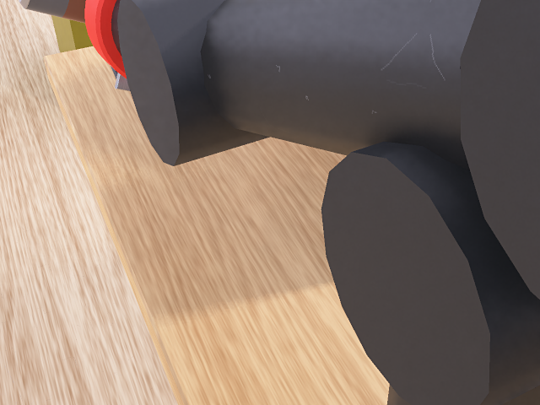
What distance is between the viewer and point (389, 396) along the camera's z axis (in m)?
0.272

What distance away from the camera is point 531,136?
0.134 m

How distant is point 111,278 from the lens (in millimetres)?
1646

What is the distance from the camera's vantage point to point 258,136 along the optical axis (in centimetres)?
34.4

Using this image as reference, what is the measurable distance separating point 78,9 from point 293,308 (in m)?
0.299

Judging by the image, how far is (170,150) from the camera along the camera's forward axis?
1.095ft

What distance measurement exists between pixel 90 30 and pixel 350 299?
1.006ft

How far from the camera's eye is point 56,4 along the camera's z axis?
565mm

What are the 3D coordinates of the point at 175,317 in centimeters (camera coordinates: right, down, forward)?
(-6.2, 7.5, 46.4)

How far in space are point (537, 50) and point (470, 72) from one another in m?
0.019

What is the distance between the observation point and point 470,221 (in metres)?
0.170

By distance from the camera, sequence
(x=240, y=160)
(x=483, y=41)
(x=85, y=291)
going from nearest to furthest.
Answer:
(x=483, y=41), (x=240, y=160), (x=85, y=291)

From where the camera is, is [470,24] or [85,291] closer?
[470,24]

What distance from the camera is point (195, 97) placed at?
1.001ft

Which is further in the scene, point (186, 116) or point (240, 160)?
point (240, 160)

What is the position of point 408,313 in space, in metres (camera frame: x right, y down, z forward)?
(0.039, 0.031, 0.199)

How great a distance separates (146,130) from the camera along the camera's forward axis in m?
0.365

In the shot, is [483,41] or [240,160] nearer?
[483,41]

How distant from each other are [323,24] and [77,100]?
0.511 meters

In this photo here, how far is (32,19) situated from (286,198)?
2539 millimetres

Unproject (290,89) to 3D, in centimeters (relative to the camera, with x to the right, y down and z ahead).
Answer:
(0.7, -3.8, 23.8)

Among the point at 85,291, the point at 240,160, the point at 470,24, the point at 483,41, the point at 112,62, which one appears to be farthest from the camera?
the point at 85,291

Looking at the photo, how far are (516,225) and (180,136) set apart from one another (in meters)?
0.192
